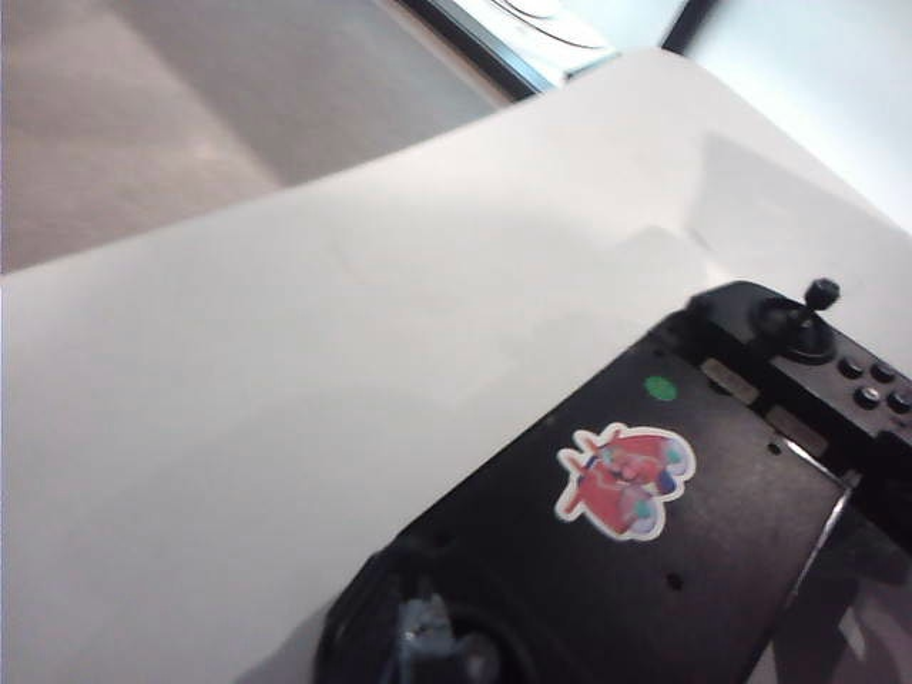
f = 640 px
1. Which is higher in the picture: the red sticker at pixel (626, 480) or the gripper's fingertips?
the red sticker at pixel (626, 480)
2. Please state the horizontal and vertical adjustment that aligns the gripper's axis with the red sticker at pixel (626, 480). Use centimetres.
right: 5.3 centimetres / down: 4.4 centimetres
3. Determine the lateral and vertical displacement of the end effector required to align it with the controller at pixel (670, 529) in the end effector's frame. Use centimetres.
right: 6.4 centimetres / down: 5.2 centimetres
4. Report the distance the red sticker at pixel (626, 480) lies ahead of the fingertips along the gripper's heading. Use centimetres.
7.8 centimetres
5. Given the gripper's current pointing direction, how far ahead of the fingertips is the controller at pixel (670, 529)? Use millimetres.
68 millimetres
